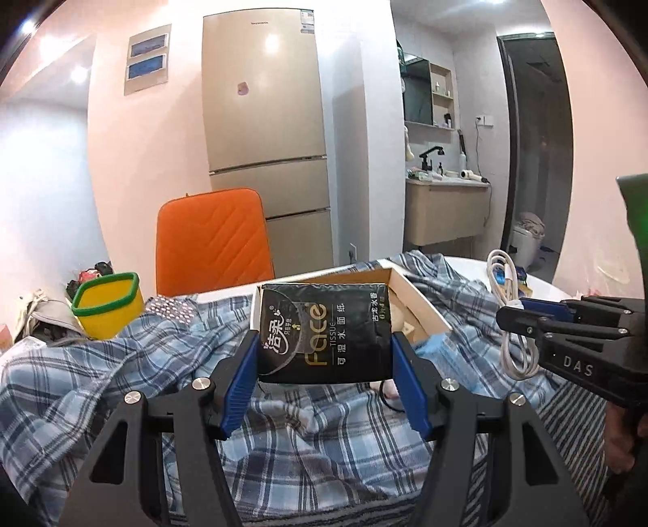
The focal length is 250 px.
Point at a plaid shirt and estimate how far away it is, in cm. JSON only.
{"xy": [309, 449], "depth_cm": 17.2}
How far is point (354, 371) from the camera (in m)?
0.105
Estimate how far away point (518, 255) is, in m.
1.827
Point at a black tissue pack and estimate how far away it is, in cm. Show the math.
Pixel: (320, 333)
Edges: (259, 333), (390, 333)
Apparent span = 390 - 259 = 131 px
Actual span ≈ 6.1 cm
Depth = focal length * actual span / apparent span = 250 * 6.1 / 131 = 11.6 cm
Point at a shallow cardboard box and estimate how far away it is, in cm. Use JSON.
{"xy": [428, 322], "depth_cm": 32.2}
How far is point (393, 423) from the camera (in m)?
0.210
